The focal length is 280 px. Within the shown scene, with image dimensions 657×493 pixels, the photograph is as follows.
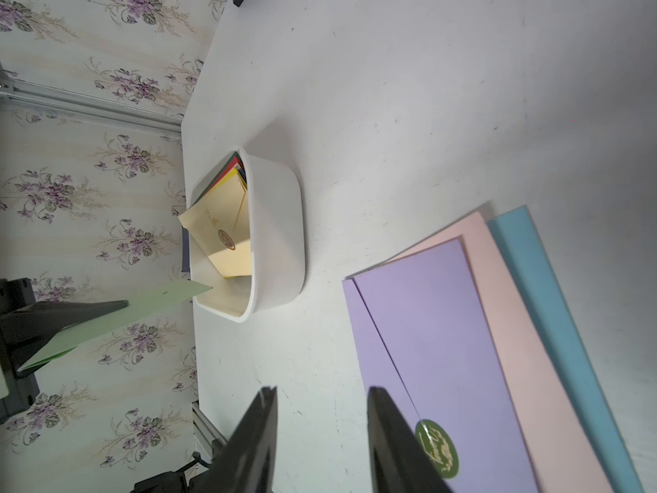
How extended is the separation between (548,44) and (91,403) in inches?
35.43

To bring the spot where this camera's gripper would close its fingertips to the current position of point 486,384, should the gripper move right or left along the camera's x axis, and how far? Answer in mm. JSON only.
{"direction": "right", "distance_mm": 91}

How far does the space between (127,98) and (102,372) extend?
62.5 cm

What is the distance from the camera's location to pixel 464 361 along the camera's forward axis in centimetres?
16.6

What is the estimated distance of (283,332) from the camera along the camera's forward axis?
1.089 feet

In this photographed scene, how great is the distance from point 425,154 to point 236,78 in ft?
1.245

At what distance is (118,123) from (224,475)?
0.916m

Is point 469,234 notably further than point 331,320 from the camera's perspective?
No

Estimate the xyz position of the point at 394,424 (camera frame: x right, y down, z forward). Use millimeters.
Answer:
(18, 45, 77)

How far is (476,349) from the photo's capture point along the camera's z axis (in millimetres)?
161

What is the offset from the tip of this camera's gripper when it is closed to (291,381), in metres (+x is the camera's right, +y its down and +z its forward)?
(-0.040, 0.096, 0.225)

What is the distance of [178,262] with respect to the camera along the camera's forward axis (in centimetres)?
75.9

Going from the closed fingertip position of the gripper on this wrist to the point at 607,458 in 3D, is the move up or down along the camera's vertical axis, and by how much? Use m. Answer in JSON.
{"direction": "down", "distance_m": 0.033}

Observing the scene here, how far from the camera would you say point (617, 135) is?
0.117 m

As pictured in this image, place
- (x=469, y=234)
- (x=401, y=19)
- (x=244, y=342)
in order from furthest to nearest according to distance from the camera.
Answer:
1. (x=244, y=342)
2. (x=401, y=19)
3. (x=469, y=234)

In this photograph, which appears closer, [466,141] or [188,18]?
[466,141]

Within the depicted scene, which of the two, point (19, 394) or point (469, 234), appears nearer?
point (469, 234)

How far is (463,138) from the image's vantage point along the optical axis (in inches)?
6.42

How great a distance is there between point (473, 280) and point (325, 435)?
20.9 centimetres

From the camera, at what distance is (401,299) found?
19.8 cm

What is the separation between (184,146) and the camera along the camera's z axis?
0.729m

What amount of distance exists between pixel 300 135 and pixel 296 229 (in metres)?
0.095

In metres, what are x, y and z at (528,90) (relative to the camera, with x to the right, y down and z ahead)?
(0.097, -0.071, 0.139)

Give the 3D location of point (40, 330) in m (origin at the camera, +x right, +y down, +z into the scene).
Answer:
(-0.231, 0.062, 0.211)

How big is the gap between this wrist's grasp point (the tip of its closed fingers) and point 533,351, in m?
0.113

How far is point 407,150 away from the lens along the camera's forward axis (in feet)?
0.630

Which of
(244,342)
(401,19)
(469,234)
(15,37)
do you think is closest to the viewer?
(469,234)
